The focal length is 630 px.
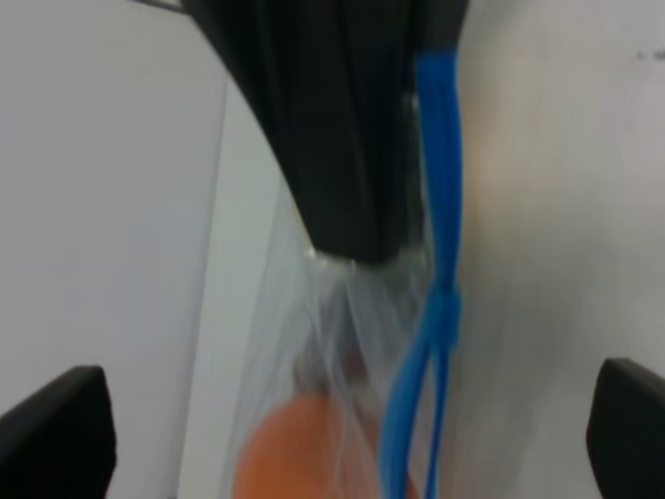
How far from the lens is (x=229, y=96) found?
19.09 inches

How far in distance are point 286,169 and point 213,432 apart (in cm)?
39.1

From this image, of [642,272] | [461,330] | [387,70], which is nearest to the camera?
[387,70]

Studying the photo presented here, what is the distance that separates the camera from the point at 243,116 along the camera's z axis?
0.459m

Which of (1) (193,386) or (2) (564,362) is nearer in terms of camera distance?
(2) (564,362)

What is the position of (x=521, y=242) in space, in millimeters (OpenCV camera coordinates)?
(76, -1, 253)

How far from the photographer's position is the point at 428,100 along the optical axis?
0.362ft

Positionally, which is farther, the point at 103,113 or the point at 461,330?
the point at 103,113

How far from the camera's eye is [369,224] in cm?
11.7

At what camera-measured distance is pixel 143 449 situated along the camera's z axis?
0.530 meters

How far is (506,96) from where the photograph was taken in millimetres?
262

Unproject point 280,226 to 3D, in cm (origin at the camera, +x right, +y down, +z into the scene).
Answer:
(-3.3, -1.3, 40.3)

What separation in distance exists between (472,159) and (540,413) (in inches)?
4.27

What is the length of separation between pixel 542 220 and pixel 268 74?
0.158m

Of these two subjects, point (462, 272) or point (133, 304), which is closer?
point (462, 272)

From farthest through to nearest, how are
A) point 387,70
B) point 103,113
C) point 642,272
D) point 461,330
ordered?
point 103,113 > point 461,330 > point 642,272 > point 387,70

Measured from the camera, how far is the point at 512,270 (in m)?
0.256

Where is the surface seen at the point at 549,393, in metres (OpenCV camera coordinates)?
(0.082, 0.055, 0.239)

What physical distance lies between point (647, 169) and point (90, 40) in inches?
15.28

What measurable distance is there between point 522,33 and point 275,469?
0.700 feet

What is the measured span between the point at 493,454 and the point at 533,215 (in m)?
0.099

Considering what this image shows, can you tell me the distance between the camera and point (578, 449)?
0.747 feet

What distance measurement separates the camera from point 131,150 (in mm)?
481
